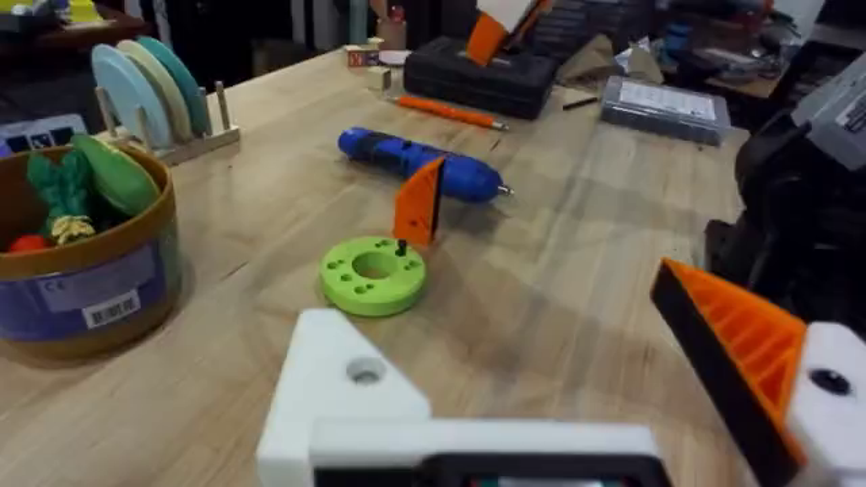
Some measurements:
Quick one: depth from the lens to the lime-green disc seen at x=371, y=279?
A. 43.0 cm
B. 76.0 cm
A
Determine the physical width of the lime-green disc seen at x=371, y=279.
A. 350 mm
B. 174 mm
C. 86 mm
C
